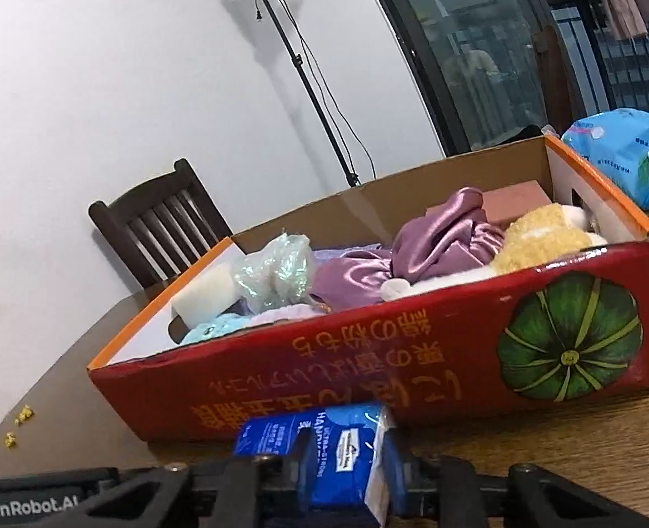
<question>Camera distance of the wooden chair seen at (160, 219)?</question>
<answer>101.9 centimetres.</answer>
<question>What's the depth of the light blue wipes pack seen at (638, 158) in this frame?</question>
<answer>25.0 centimetres.</answer>
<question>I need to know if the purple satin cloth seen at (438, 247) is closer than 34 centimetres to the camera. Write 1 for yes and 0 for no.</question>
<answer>1</answer>
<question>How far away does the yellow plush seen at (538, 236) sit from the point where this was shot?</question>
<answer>17.6 centimetres.</answer>
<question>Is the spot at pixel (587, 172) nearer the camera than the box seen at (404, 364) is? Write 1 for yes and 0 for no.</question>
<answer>0</answer>
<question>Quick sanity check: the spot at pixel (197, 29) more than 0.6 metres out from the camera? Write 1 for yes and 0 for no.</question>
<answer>1</answer>
